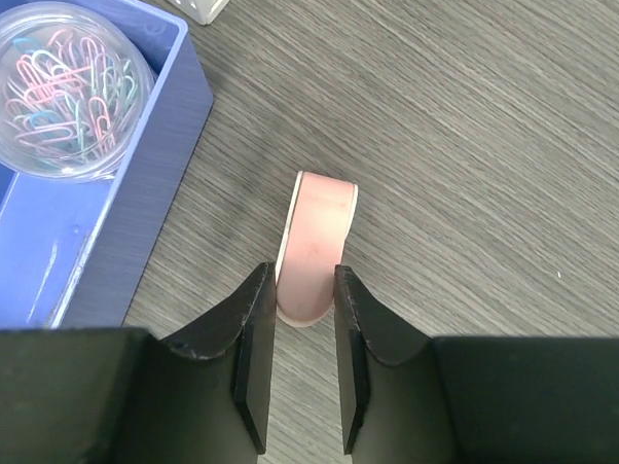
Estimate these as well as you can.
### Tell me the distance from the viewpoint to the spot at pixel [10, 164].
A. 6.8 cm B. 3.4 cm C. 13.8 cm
C

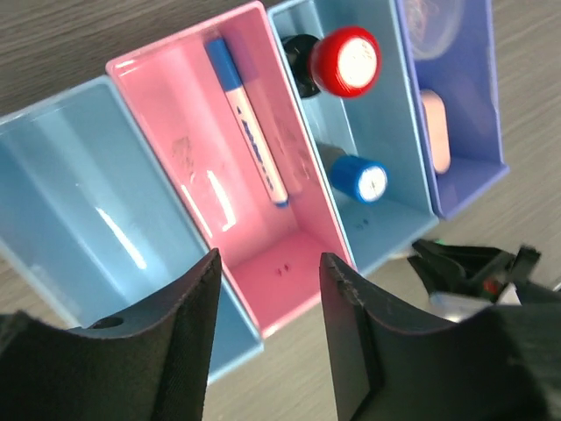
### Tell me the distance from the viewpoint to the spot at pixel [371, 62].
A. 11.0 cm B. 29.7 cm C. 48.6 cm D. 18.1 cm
D

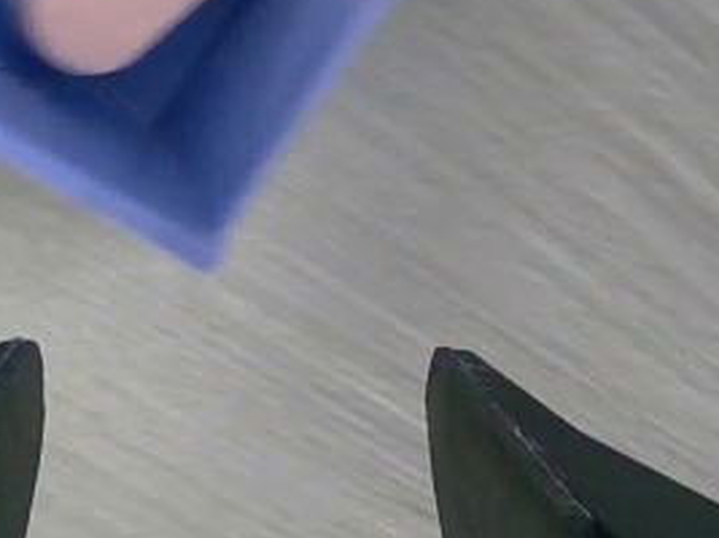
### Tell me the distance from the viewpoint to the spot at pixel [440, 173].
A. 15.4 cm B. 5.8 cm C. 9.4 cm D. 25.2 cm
D

